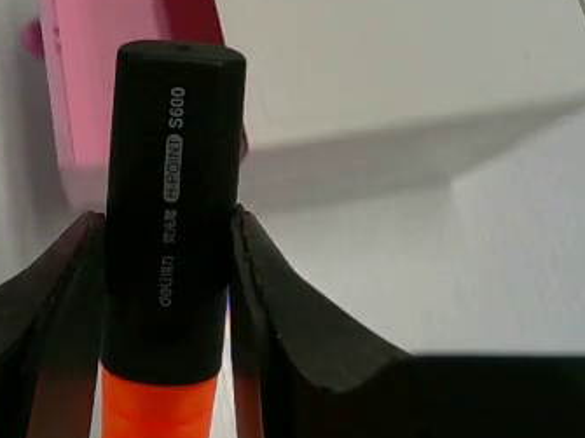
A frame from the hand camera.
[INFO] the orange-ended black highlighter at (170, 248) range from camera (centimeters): 13
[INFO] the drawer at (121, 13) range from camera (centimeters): 34
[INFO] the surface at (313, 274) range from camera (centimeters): 43
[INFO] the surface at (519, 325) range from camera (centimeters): 46
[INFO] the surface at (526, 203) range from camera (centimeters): 48
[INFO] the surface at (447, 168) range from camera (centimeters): 41
